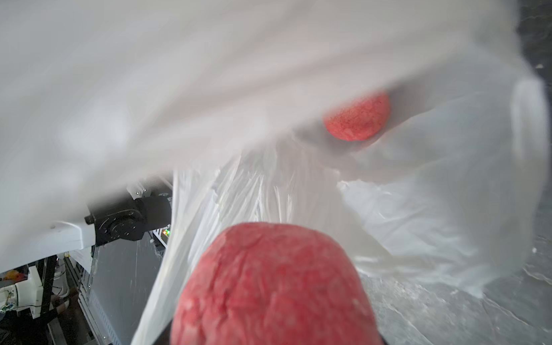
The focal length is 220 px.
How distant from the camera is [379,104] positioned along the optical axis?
0.23 meters

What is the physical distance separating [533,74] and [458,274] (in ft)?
0.59

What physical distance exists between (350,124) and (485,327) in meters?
0.22

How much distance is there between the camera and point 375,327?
7.0 centimetres

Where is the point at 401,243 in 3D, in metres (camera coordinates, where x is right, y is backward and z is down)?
(0.140, -0.252, 0.073)

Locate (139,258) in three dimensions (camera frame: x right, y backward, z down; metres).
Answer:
(-0.318, -0.523, 0.185)

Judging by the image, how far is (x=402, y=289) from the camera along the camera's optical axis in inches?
10.01

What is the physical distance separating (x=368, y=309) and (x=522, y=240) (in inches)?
8.99

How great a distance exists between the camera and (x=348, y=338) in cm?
6.6

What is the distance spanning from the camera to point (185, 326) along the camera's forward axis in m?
0.07

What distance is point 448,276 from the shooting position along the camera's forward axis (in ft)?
0.76

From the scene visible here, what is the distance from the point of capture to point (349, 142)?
27.8cm

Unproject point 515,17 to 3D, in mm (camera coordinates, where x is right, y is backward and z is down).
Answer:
(213, -198, -128)

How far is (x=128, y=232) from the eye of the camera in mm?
383

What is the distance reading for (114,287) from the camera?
1.950ft
